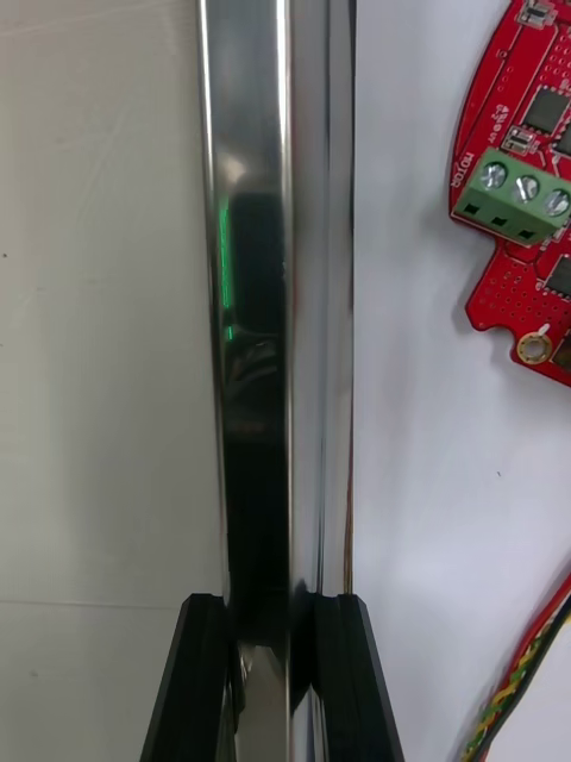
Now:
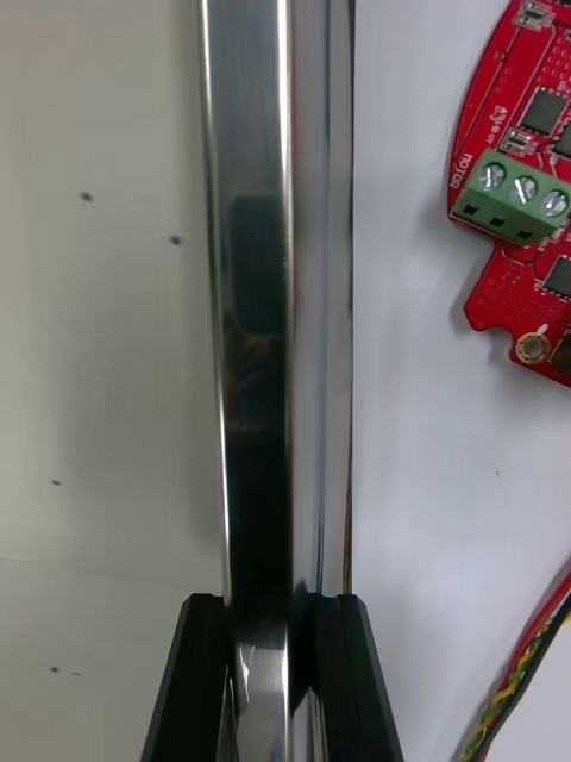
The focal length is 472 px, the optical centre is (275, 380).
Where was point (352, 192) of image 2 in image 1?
moved
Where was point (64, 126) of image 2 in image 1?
out of view
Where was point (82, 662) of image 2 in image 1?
out of view
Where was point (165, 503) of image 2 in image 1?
out of view
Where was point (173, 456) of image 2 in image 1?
out of view
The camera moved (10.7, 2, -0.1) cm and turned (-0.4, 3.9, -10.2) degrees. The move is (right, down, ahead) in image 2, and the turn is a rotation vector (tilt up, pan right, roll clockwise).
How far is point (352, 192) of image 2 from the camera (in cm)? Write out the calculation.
In image 1: it moved, so can't triangulate
Depth by eye ≈ 8.8 cm
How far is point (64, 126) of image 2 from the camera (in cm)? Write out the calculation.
In image 1: out of view, so can't triangulate
Depth by eye ≈ 8.5 cm
